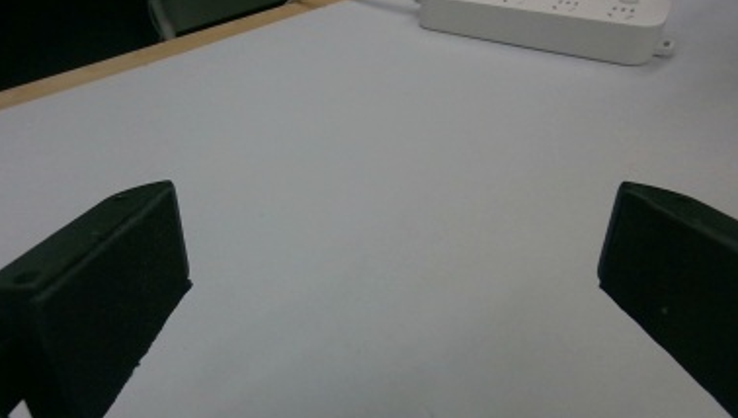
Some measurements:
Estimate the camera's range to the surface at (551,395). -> around 6.3 inches
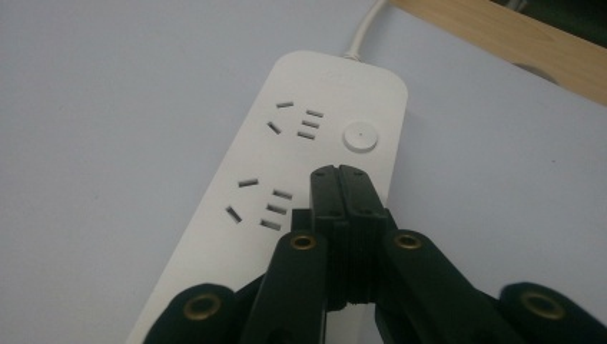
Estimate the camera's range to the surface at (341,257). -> around 2.9 inches
